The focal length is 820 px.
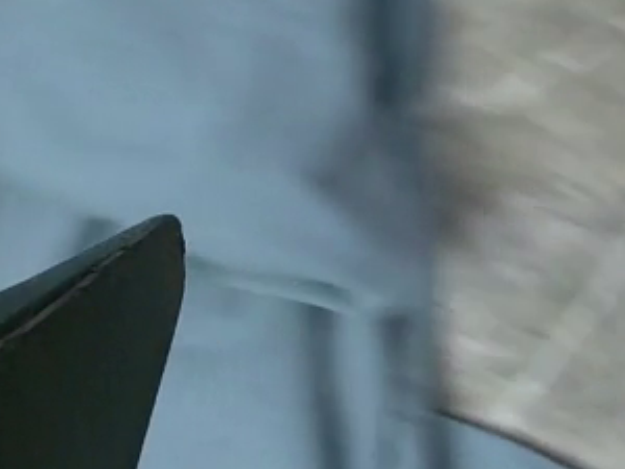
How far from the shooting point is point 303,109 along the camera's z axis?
219mm

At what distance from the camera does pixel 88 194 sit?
0.243 meters

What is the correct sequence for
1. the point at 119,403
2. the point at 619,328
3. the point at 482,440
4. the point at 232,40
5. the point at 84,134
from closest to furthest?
the point at 119,403 < the point at 232,40 < the point at 84,134 < the point at 619,328 < the point at 482,440

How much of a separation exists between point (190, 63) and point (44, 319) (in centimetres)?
12.6

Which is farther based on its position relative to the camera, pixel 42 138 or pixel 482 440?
pixel 482 440

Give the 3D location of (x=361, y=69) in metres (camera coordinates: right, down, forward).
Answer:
(0.014, -0.046, 0.227)

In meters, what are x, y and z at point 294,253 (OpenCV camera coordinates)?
(-0.004, 0.005, 0.222)

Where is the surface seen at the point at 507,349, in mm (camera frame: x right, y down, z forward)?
(66, 39, 277)

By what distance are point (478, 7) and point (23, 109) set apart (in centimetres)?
14.0

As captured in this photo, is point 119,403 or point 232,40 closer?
point 119,403

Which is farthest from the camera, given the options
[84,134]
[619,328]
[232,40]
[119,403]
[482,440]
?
[482,440]

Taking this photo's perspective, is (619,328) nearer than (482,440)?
Yes

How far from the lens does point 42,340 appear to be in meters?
0.105

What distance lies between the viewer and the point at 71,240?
0.262 metres

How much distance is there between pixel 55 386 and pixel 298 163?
0.119m

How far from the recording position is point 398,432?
10.95 inches

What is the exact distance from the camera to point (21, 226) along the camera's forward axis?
269mm

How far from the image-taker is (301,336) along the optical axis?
26.4 cm

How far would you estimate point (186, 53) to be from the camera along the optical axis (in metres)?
0.218

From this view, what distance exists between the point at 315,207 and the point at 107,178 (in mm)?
61

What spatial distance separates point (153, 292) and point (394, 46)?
0.467 feet

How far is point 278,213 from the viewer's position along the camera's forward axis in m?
0.219

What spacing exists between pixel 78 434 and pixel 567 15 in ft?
0.636
